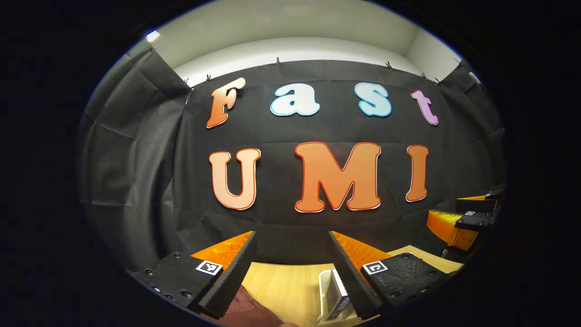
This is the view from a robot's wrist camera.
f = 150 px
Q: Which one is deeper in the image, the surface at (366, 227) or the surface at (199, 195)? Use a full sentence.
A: Between the surface at (199, 195) and the surface at (366, 227), the object deeper in the scene is the surface at (199, 195).
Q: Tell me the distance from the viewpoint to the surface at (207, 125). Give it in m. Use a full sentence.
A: The surface at (207, 125) sits 0.620 m from the camera.
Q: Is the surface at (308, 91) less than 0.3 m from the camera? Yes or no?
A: No.
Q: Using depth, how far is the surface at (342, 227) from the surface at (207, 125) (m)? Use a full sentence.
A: The distance separating the surface at (342, 227) and the surface at (207, 125) is roughly 0.843 m.
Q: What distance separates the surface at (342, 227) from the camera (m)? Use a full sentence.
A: The distance between the camera and the surface at (342, 227) comes out to 0.554 m.
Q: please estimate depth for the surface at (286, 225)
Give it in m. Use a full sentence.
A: The depth of the surface at (286, 225) is 0.600 m.
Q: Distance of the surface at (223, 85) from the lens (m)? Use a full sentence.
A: In camera coordinates, the surface at (223, 85) has a depth of 0.627 m.
